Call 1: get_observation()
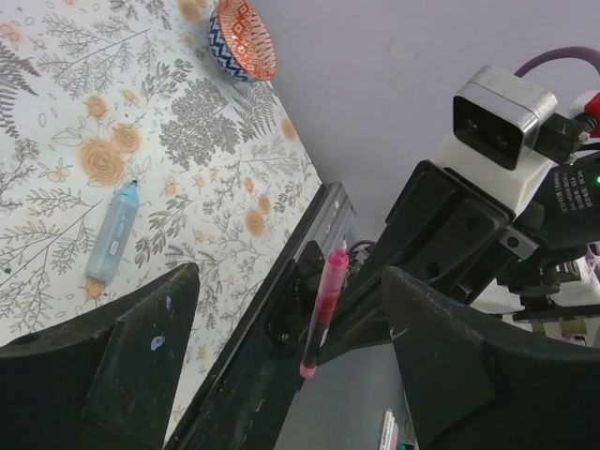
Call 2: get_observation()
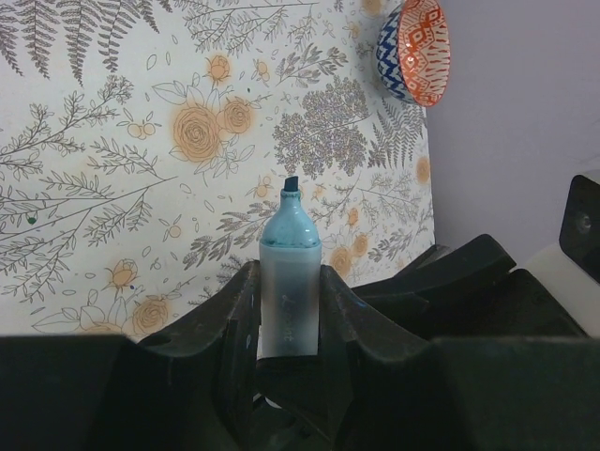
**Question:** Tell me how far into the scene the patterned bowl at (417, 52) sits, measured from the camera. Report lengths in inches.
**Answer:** 17.6 inches

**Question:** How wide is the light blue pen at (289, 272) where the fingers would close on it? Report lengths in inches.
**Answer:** 0.9 inches

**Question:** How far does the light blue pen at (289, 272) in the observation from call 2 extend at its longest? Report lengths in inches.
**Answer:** 2.8 inches

